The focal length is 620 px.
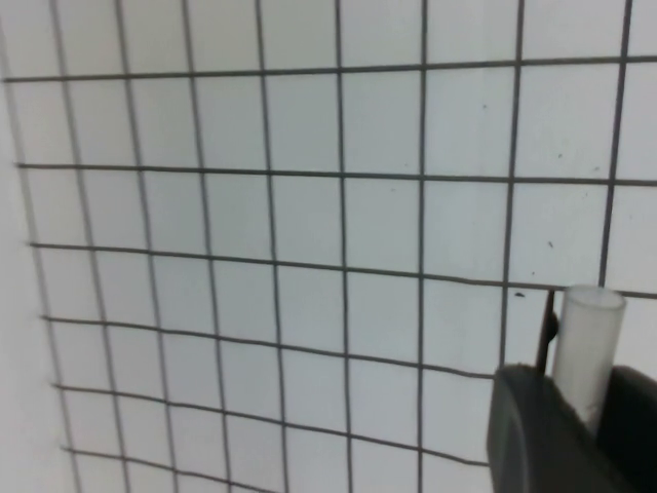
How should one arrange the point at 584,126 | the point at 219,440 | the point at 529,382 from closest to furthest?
the point at 529,382 → the point at 584,126 → the point at 219,440

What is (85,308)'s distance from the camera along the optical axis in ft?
1.542

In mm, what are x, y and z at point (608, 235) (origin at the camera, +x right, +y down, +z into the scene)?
(141, -9, 311)

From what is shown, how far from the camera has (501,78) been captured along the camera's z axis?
12.24 inches

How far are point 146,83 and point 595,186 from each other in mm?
276

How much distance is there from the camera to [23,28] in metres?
0.435

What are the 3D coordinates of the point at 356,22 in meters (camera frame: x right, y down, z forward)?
(0.017, -0.125, 0.335)

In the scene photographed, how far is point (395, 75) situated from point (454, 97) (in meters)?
0.034

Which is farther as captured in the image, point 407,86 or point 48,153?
point 48,153

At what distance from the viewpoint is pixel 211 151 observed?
39.2 centimetres

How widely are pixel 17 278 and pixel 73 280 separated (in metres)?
0.041

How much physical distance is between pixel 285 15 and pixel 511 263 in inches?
7.31

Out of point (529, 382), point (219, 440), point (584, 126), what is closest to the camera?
point (529, 382)

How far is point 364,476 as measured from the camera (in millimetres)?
394

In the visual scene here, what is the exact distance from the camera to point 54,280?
1.570 feet

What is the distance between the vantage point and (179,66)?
0.388m

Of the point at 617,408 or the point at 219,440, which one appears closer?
the point at 617,408

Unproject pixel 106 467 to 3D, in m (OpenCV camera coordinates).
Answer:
(-0.174, 0.170, 0.499)

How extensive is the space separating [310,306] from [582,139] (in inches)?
7.06

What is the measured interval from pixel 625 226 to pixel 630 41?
3.41 inches

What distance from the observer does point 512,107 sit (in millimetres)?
313

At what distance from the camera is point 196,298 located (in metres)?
0.419

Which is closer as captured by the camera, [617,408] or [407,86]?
[617,408]
